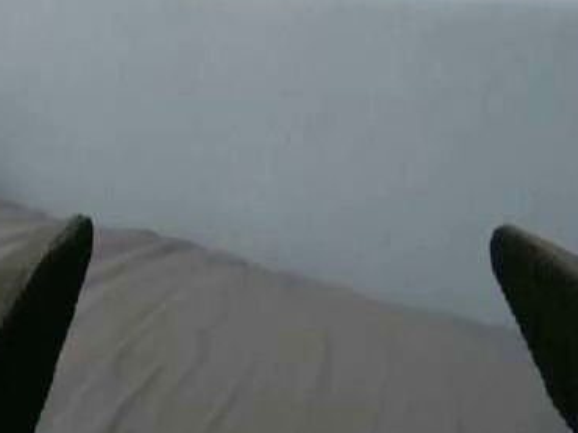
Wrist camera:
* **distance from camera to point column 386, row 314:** 23 in
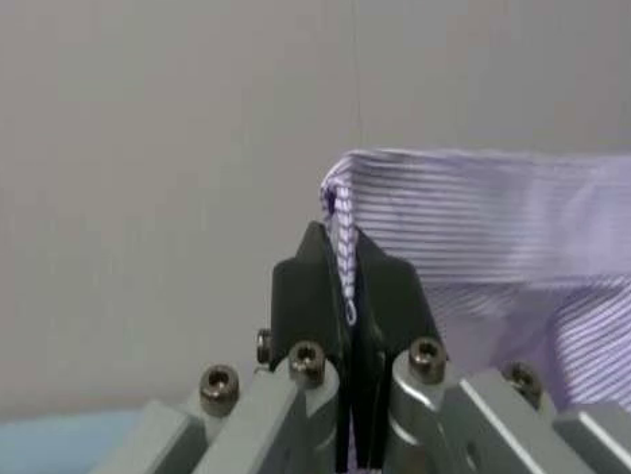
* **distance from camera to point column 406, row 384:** 4 in
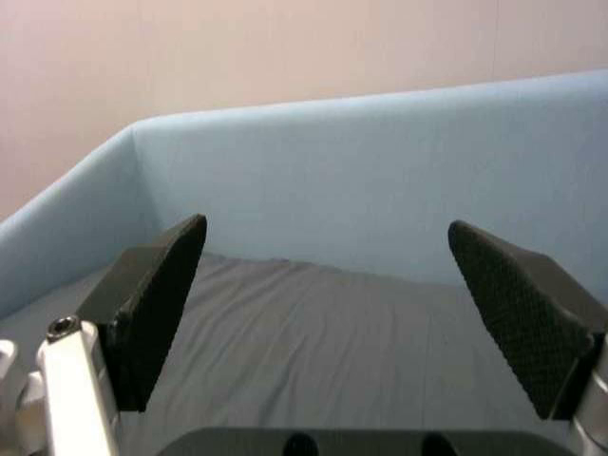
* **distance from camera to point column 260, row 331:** 22 in
